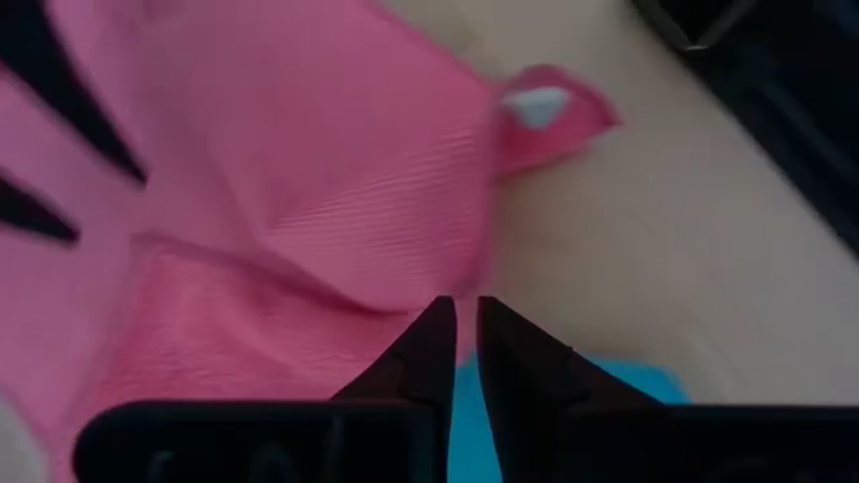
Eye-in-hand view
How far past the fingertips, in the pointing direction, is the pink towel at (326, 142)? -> 8.9 centimeters
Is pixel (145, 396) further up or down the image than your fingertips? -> Down
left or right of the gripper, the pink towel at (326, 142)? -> Left
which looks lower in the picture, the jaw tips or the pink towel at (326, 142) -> The jaw tips
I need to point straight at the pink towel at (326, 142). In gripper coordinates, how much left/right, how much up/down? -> Left: 5.5 centimeters, up: 3.4 centimeters
